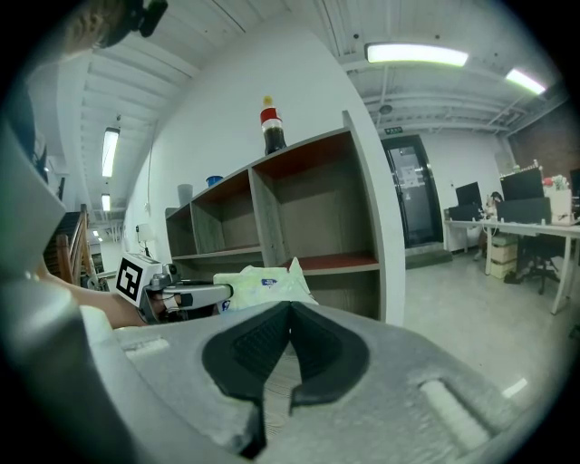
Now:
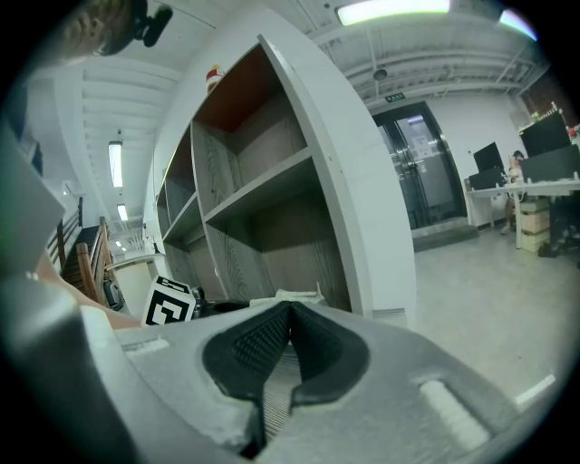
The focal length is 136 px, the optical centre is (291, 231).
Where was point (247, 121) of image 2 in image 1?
[297, 176]
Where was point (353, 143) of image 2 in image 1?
[384, 231]
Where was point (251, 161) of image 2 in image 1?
[298, 217]
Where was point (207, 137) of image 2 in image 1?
[263, 188]
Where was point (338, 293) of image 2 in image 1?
hidden
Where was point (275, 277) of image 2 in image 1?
hidden
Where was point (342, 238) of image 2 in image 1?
[383, 307]
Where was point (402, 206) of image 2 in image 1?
[403, 274]
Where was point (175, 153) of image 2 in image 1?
[215, 186]
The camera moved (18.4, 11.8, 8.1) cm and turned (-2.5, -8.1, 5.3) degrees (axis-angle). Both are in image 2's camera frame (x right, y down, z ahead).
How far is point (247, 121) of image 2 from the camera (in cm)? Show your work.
In image 1: (297, 176)
Lens distortion: too large to triangulate
Estimated depth ≈ 31.8 cm
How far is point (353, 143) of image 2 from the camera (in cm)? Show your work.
In image 1: (384, 231)
Lens distortion: too large to triangulate
Estimated depth ≈ 20.8 cm
